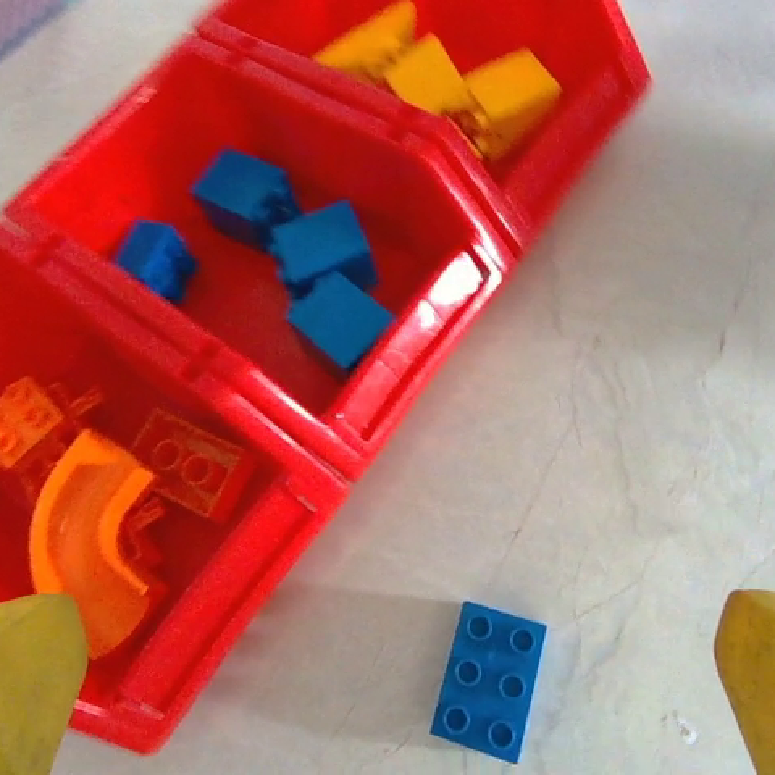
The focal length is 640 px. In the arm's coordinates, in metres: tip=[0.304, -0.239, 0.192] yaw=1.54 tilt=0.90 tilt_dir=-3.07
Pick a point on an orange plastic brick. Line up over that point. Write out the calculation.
Orange plastic brick: pixel (202, 469)
Spot straight below the gripper: (447, 661)
Gap right in the image ≈ -0.100 m
Gap up in the image ≈ 0.076 m
Image right, in the arm's axes = (cos(yaw), sin(yaw)) = (cos(1.54), sin(1.54)) = (0.031, 1.000)
Image up, in the arm's axes = (-sin(yaw), cos(yaw)) = (-1.000, 0.031)
Move = gap right * image right + gap up * image up = -0.100 * (0.031, 1.000) + 0.076 * (-1.000, 0.031) = (-0.079, -0.098) m
Goal = tip + move = (0.304, -0.239) + (-0.079, -0.098) = (0.225, -0.337) m
Distance to move = sqrt((-0.079)^2 + (-0.098)^2) = 0.126 m
Lined up before the move (within 0.02 m)? 0.126 >= 0.02, so no
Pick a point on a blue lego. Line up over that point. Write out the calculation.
Blue lego: pixel (483, 709)
Spot straight below the gripper: (447, 661)
Gap right in the image ≈ 0.012 m
Gap up in the image ≈ -0.017 m
Image right, in the arm's axes = (cos(yaw), sin(yaw)) = (cos(1.54), sin(1.54)) = (0.031, 1.000)
Image up, in the arm's axes = (-sin(yaw), cos(yaw)) = (-1.000, 0.031)
Move = gap right * image right + gap up * image up = 0.012 * (0.031, 1.000) + (-0.017) * (-1.000, 0.031) = (0.017, 0.011) m
Goal = tip + move = (0.304, -0.239) + (0.017, 0.011) = (0.321, -0.228) m
Distance to move = sqrt(0.017^2 + 0.011^2) = 0.02025 m
Lined up before the move (within 0.02 m)? 0.02025 >= 0.02, so no
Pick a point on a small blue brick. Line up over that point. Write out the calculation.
Small blue brick: pixel (242, 192)
Spot straight below the gripper: (447, 661)
Gap right in the image ≈ -0.089 m
Gap up in the image ≈ 0.209 m
Image right, in the arm's axes = (cos(yaw), sin(yaw)) = (cos(1.54), sin(1.54)) = (0.031, 1.000)
Image up, in the arm's axes = (-sin(yaw), cos(yaw)) = (-1.000, 0.031)
Move = gap right * image right + gap up * image up = -0.089 * (0.031, 1.000) + 0.209 * (-1.000, 0.031) = (-0.212, -0.083) m
Goal = tip + move = (0.304, -0.239) + (-0.212, -0.083) = (0.092, -0.322) m
Distance to move = sqrt((-0.212)^2 + (-0.083)^2) = 0.228 m
Lined up before the move (within 0.02 m)? 0.228 >= 0.02, so no
